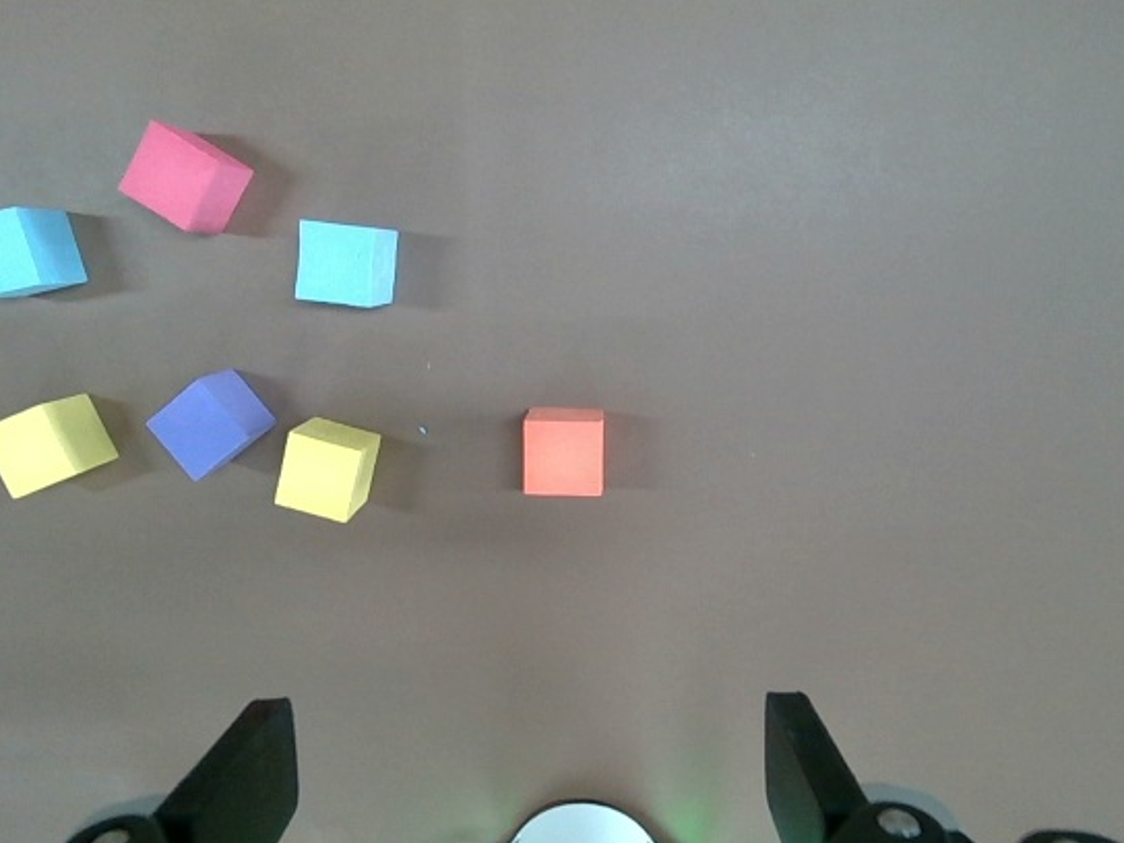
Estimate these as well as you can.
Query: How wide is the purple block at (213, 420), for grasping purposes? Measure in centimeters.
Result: Around 8.0 centimetres.
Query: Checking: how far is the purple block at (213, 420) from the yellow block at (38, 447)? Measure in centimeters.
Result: Around 14.5 centimetres.
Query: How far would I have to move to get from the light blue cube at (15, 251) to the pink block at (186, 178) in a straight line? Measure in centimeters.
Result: Around 14.9 centimetres.
